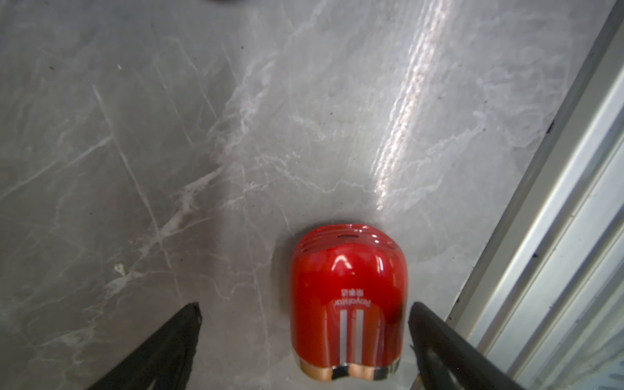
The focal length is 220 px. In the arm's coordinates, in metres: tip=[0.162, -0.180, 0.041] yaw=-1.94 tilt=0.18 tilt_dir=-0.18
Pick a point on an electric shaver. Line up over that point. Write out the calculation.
Electric shaver: pixel (348, 290)
Where the gripper would land: (305, 313)
Offset right in the picture ≈ 0.018 m
Offset up in the picture ≈ 0.014 m
Picture right, in the arm's axes = (cos(yaw), sin(yaw)) = (cos(-1.94), sin(-1.94)) = (-0.361, -0.933)
Picture up, in the arm's axes = (-sin(yaw), cos(yaw)) = (0.933, -0.361)
Move = offset right · picture right + offset up · picture up = 0.018 · (-0.361, -0.933) + 0.014 · (0.933, -0.361) = (0.007, -0.022) m
Target = tip + move = (0.162, -0.180) + (0.007, -0.022) = (0.169, -0.202) m
Length of the move = √(0.007² + (-0.022)²) = 0.023 m
Lined up to begin with (within 0.02 m)? 0.023 ≥ 0.02, so no
